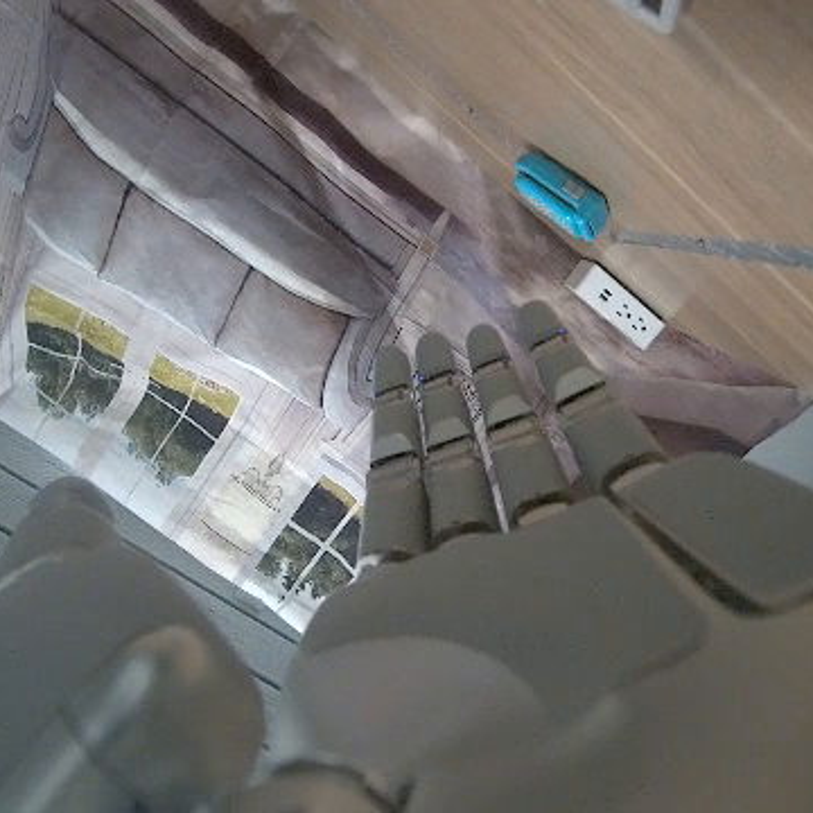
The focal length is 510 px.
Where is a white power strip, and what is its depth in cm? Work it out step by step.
Location: (592, 283)
Edge pixels: (576, 269), (654, 338)
Span in pixels = √((654 - 576)² + (338 - 269)²) = 104 px
Physical span ≈ 14.6 cm
Distance from the camera = focal length × physical span / span in pixels = 510 × 14.6 / 104 = 71.6 cm
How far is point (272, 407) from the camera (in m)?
0.875
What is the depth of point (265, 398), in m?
0.865
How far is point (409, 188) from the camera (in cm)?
77.5
